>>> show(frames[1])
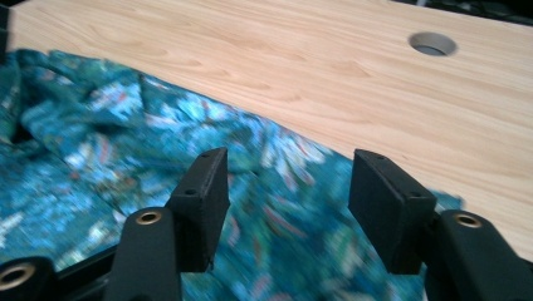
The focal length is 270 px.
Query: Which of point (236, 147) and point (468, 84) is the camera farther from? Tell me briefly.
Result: Point (468, 84) lies farther out.
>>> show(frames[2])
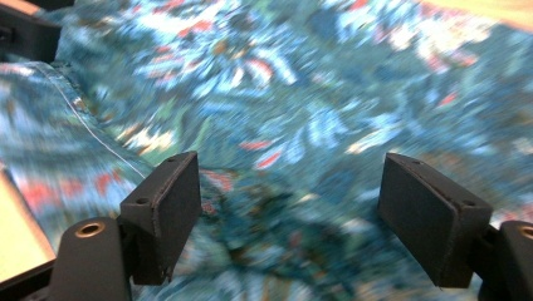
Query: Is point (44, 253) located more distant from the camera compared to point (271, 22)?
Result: no
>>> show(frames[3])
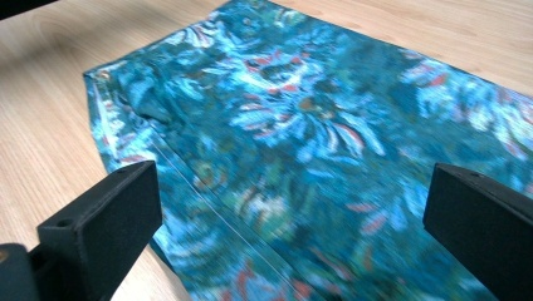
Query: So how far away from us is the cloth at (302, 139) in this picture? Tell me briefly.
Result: 0.181 m.
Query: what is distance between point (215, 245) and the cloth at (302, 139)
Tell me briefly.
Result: It comes to 0.086 m.
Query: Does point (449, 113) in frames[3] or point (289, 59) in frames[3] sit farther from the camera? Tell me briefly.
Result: The more distant is point (289, 59) in frames[3].
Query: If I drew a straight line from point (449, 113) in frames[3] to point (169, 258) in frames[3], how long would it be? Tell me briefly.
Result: Approximately 0.198 m.
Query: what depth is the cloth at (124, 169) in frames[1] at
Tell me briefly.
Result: Roughly 0.197 m.
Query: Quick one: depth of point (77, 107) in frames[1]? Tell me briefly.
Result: Roughly 0.224 m.
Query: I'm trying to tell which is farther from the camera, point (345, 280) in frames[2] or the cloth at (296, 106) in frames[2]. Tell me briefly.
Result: That's the cloth at (296, 106) in frames[2].
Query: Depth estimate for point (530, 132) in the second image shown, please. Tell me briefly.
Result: Close to 0.135 m.
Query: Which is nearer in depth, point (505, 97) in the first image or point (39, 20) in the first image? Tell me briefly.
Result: Point (505, 97) in the first image is closer.
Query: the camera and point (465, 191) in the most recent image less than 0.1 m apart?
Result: yes
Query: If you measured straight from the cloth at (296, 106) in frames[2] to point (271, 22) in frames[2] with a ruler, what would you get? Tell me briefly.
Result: It's about 0.080 m.
